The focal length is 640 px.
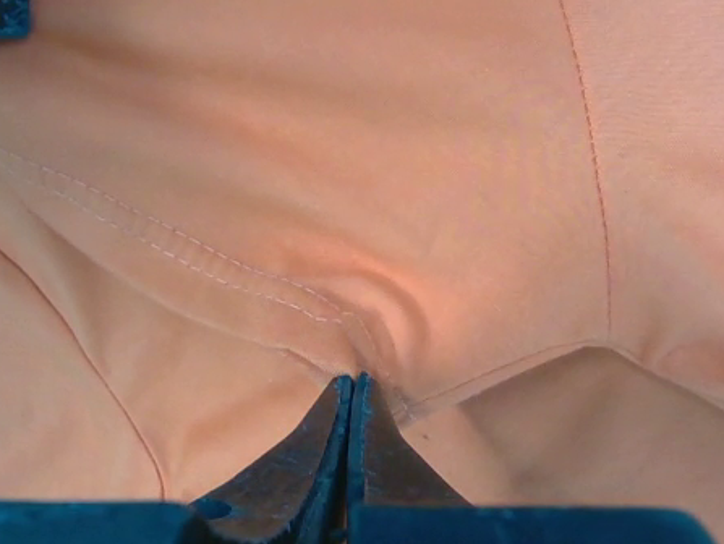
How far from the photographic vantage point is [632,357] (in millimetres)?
167

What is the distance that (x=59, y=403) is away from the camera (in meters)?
0.228

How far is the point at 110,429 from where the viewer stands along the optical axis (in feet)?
0.732

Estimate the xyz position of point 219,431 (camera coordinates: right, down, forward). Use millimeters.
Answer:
(-48, 54, 212)

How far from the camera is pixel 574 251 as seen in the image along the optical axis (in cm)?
16.3

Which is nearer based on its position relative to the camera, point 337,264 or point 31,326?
point 337,264

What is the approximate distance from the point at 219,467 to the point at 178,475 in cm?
1.6

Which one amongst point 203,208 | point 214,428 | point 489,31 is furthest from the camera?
point 214,428

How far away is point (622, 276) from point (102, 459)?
0.607 ft

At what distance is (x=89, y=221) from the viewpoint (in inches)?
7.30

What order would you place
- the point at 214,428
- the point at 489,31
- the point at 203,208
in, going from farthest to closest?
the point at 214,428 > the point at 203,208 > the point at 489,31

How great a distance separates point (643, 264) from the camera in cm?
16.0

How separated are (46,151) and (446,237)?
116 mm

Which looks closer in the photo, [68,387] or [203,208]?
[203,208]

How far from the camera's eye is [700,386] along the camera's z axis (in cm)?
16.3

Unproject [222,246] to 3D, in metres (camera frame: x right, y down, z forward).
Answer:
(-0.039, -0.007, 0.179)

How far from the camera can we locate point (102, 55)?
0.177 metres

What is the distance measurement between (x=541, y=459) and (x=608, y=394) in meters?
0.028

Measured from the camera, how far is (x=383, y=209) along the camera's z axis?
0.547ft

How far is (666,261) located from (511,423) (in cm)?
6.3

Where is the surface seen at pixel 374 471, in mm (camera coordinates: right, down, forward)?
(2, 28, 87)

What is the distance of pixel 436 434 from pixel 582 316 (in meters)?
0.057
